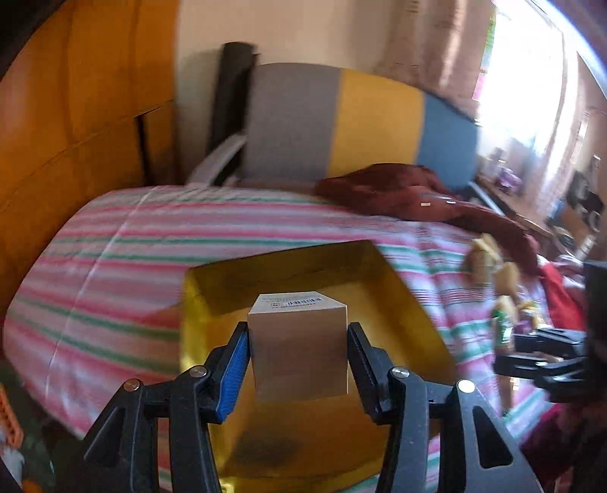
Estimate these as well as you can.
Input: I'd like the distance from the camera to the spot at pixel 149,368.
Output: It's 21.4 cm away.
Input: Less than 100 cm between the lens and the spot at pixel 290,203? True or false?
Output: true
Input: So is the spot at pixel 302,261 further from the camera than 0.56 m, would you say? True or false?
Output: false
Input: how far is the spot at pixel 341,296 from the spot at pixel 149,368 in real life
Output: Somewhere around 26.8 cm.
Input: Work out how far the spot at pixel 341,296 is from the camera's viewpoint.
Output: The depth is 31.9 cm.
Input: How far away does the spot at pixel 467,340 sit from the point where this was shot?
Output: Looks like 27.4 cm.
